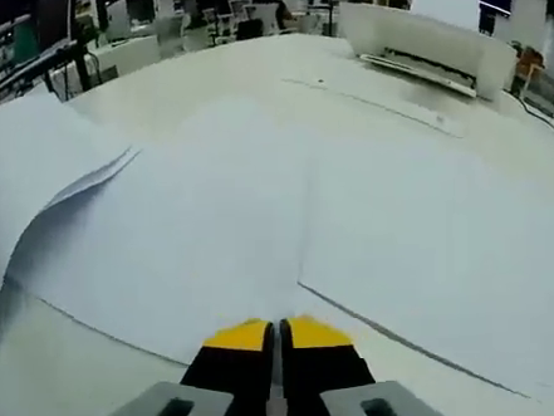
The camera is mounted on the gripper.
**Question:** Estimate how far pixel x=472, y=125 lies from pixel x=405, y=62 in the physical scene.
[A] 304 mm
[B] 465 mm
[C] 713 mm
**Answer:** A

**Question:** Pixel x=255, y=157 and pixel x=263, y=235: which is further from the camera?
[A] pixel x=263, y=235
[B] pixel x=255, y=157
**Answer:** B

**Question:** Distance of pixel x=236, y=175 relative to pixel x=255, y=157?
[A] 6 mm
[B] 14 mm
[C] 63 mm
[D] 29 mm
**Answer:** D

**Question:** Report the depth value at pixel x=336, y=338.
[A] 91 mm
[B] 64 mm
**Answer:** A

